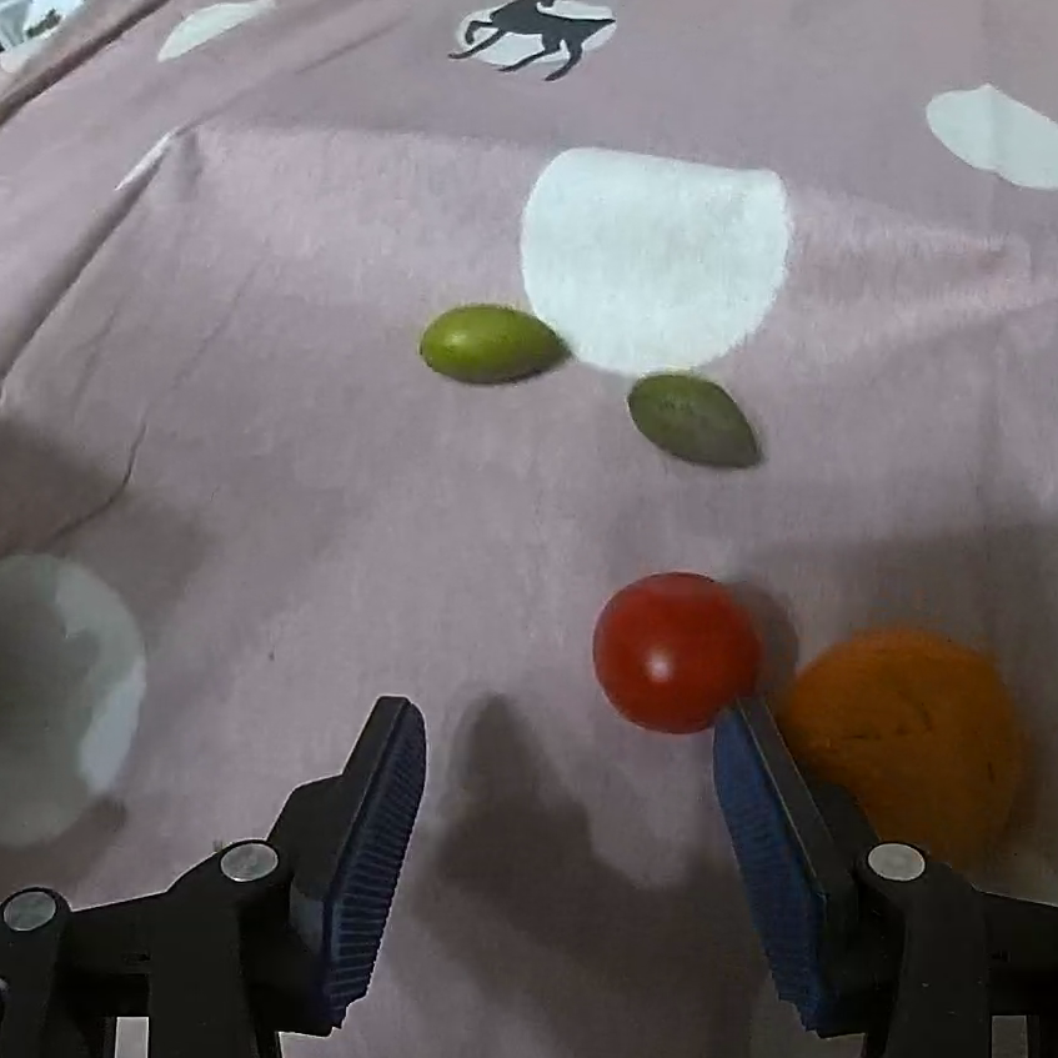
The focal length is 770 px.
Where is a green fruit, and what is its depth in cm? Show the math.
Location: (471, 341)
Endpoints: (420, 344), (563, 344)
Size in pixels = 563 - 420 = 143 px
Actual size ≈ 3.5 cm
Depth = focal length × actual size / size in pixels = 770 × 3.5 / 143 = 18.8 cm
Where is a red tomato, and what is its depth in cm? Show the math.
Location: (672, 641)
Endpoints: (610, 699), (739, 602)
Size in pixels = √((739 - 610)² + (699 - 602)²) = 161 px
Actual size ≈ 2.8 cm
Depth = focal length × actual size / size in pixels = 770 × 2.8 / 161 = 13.4 cm
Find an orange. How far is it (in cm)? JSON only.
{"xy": [908, 720], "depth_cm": 10.3}
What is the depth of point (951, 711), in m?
0.104
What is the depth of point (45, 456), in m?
0.174
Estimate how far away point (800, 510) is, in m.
0.157
